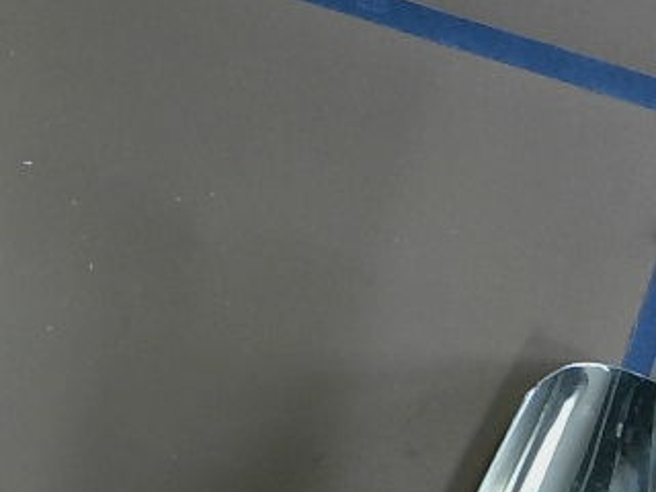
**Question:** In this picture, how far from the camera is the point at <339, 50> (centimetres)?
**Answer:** 31.9

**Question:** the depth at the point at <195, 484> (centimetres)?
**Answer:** 32.6

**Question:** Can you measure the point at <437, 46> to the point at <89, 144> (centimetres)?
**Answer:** 12.1

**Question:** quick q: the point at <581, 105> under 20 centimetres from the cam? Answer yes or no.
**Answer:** No

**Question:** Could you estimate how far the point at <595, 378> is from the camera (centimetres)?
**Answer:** 30.4

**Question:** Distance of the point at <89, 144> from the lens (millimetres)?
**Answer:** 328

